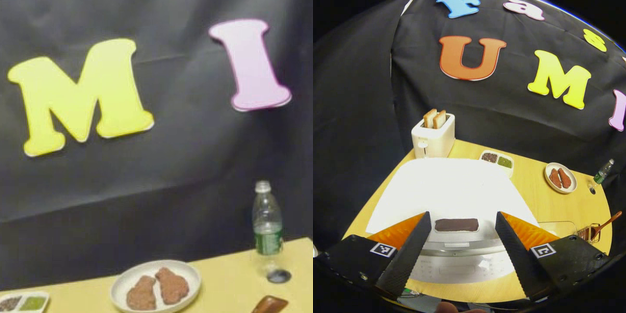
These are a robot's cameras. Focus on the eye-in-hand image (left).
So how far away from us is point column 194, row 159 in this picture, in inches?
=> Around 34.6 in.
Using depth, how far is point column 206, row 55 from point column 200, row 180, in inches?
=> Around 15.5 in.
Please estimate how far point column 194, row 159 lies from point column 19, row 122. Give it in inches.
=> Around 19.3 in.
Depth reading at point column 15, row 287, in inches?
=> Around 33.7 in.
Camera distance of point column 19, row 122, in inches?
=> Around 34.3 in.
